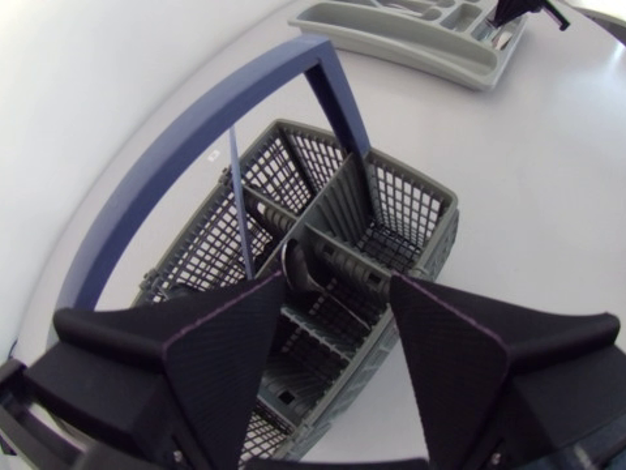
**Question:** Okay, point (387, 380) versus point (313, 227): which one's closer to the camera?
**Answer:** point (313, 227)

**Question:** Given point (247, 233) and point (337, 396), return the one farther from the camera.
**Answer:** point (247, 233)

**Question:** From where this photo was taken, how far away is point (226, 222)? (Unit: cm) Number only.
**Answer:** 22.6

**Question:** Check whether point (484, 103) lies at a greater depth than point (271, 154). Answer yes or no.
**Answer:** Yes

